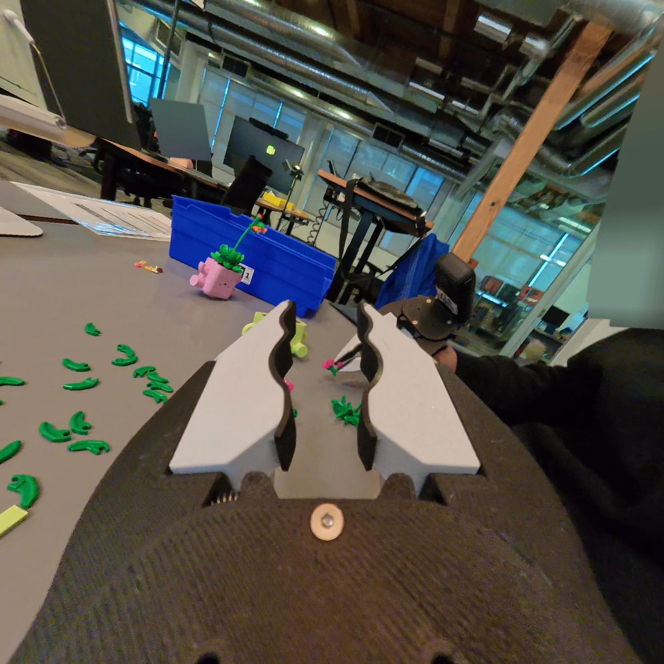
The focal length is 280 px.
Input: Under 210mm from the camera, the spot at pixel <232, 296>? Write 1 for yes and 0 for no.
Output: 0
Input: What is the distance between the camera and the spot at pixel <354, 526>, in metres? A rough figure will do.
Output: About 0.05m.
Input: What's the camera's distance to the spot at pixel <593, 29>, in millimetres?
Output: 2053mm.
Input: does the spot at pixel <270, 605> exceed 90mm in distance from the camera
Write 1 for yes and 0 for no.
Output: 0
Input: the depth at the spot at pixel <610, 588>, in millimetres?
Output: The camera is 206mm from the spot at pixel <610, 588>.
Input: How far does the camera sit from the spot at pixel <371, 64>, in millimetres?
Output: 3891mm.
